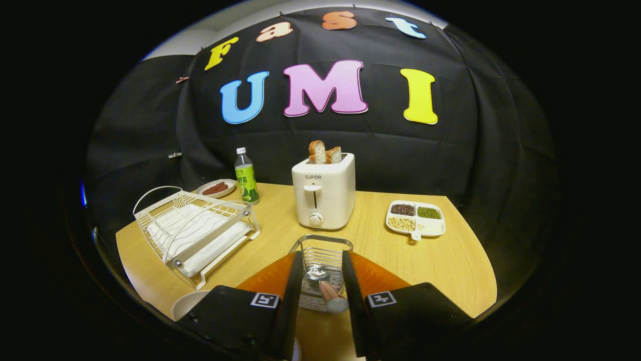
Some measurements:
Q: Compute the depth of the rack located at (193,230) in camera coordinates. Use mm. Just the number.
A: 329
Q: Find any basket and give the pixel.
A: (321,260)
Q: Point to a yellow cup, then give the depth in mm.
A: not visible
